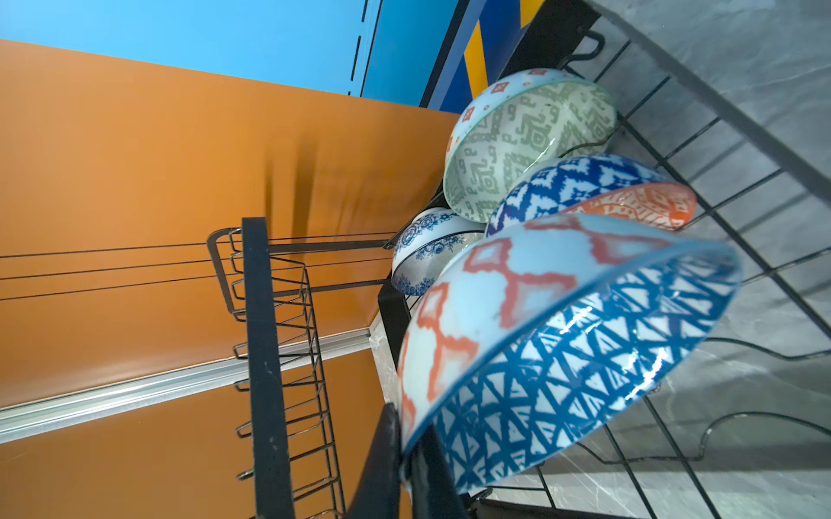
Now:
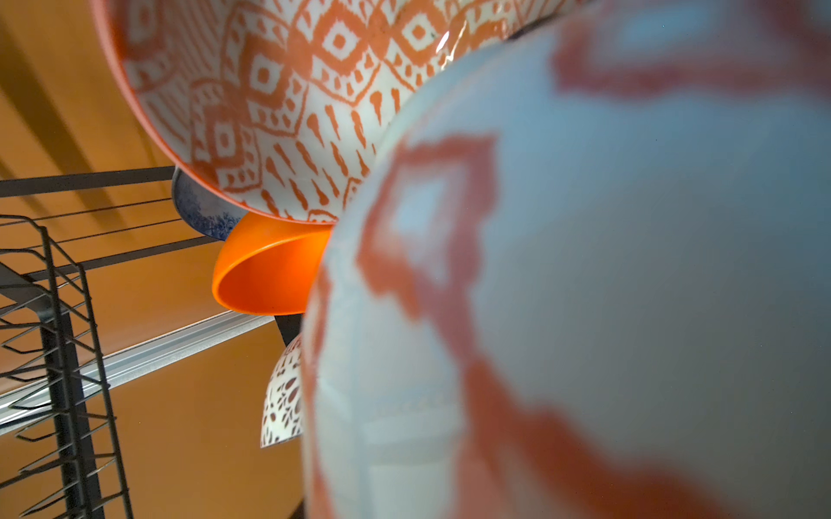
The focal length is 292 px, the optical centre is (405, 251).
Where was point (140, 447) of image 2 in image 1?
[246, 439]
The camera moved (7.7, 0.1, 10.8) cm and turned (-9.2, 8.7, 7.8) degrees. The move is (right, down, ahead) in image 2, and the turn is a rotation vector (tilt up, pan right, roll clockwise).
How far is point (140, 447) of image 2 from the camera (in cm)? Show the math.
In image 1: (246, 439)
Lens distortion: small, but non-square pixels can throw off triangulation
Depth by eye ≈ 50.0 cm
